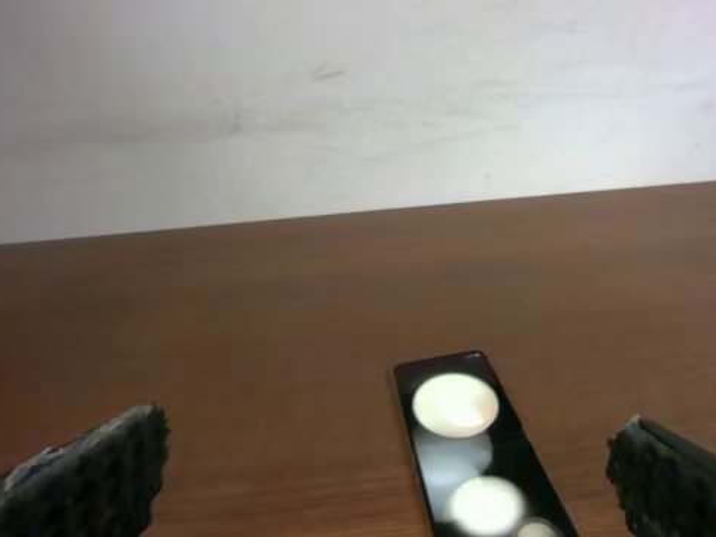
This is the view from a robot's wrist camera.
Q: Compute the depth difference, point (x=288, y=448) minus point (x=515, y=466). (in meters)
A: about 0.040 metres
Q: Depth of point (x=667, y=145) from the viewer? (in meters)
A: about 0.567 metres
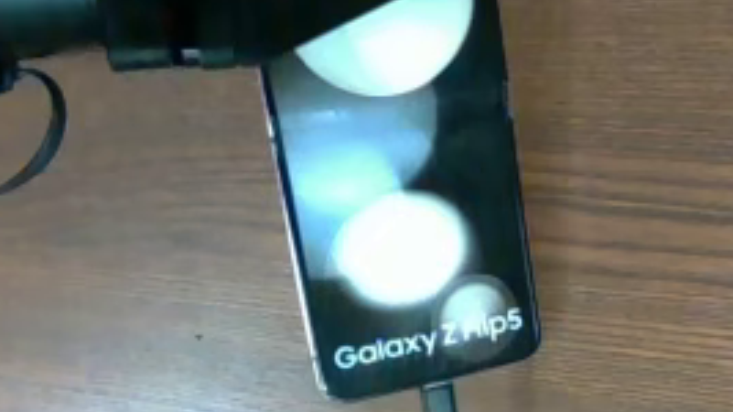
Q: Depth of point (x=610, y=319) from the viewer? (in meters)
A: about 0.272 metres
